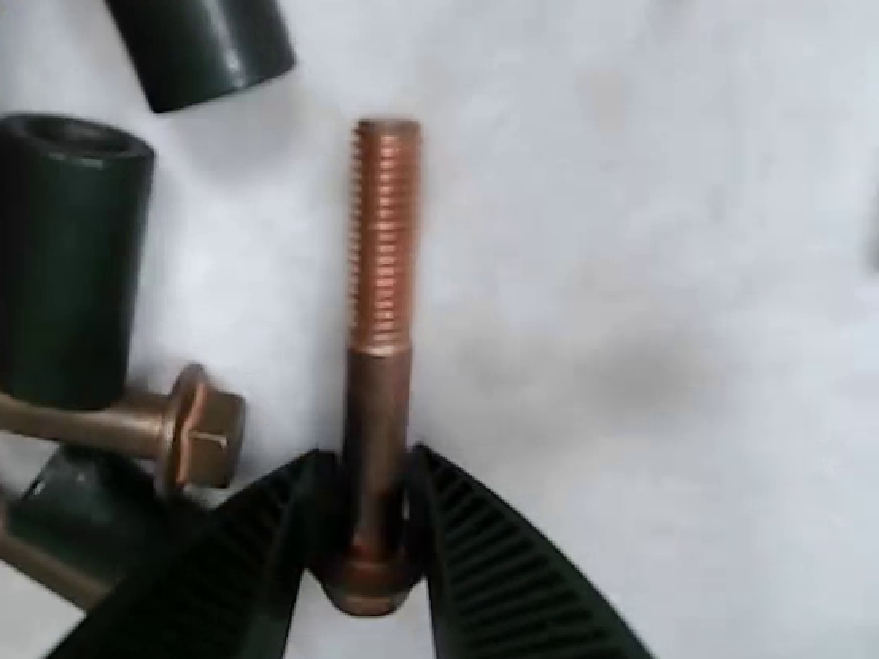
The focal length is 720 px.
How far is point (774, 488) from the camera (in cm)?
13.1
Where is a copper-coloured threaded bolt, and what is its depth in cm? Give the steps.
Position in the image: (382, 264)
Opposite edges: (367, 615), (380, 120)
Size in the image = √((380 − 367)² + (615 − 120)²) = 495 px
Physical size ≈ 8.0 cm
Depth = focal length × physical size / size in the image = 720 × 8.0 / 495 = 11.6 cm
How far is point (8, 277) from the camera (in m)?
0.10
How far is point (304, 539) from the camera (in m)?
0.12
